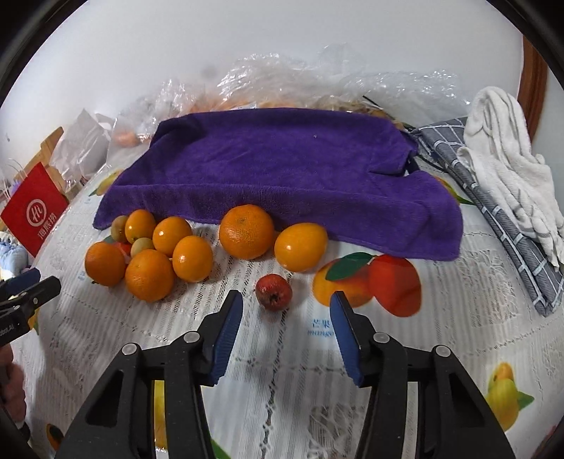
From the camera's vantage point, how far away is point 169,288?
0.459ft

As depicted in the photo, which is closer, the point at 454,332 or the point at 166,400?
the point at 166,400

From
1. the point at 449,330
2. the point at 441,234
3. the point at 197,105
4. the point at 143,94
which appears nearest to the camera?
the point at 449,330

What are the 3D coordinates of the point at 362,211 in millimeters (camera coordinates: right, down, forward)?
(56, -21, 153)

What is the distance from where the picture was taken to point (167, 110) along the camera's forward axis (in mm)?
309

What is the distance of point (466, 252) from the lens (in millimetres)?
154

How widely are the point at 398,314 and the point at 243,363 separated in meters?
0.106

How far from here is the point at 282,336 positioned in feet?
0.413

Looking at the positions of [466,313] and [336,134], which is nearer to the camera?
[466,313]

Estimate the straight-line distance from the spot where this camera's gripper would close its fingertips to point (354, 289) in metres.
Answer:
0.049

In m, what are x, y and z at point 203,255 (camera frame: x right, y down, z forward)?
(-0.056, 0.010, 0.142)

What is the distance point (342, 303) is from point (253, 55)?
42.0 cm

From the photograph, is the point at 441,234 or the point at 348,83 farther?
the point at 348,83

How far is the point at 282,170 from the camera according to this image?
0.229 meters

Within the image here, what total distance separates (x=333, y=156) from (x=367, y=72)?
17.5 centimetres

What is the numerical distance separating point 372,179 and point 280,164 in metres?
0.104

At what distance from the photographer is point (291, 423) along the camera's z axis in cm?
9.0

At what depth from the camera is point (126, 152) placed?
335mm

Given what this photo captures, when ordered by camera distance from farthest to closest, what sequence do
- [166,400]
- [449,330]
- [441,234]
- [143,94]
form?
[143,94] → [441,234] → [449,330] → [166,400]

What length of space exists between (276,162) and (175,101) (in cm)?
26.8

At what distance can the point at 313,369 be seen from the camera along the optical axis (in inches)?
4.40

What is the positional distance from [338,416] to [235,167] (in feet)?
0.824

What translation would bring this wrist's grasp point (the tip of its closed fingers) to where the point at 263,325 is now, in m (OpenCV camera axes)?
(-0.015, 0.018, 0.002)

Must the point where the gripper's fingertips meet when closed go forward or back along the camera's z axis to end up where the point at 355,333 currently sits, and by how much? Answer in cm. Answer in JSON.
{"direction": "back", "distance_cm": 5.0}

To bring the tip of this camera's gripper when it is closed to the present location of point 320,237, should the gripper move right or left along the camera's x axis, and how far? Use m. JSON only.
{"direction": "right", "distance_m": 0.022}

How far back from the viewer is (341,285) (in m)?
0.146

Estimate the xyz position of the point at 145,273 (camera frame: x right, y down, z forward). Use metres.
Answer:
(-0.097, 0.023, 0.127)
